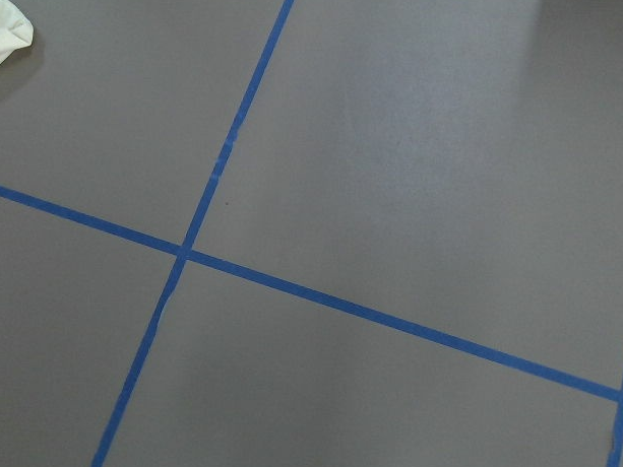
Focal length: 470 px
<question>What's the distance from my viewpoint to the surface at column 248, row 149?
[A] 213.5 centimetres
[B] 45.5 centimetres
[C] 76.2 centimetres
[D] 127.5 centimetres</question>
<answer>[B] 45.5 centimetres</answer>
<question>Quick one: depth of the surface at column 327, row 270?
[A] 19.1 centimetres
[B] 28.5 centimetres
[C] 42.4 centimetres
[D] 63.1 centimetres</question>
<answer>[C] 42.4 centimetres</answer>
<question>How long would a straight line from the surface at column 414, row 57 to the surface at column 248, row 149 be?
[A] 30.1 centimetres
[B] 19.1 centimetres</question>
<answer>[B] 19.1 centimetres</answer>
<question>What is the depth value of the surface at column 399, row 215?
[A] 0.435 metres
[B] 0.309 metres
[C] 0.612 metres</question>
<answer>[A] 0.435 metres</answer>
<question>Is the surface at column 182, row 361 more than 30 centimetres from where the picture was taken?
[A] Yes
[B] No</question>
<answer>[A] Yes</answer>
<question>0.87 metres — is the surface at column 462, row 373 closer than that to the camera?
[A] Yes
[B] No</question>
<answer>[A] Yes</answer>
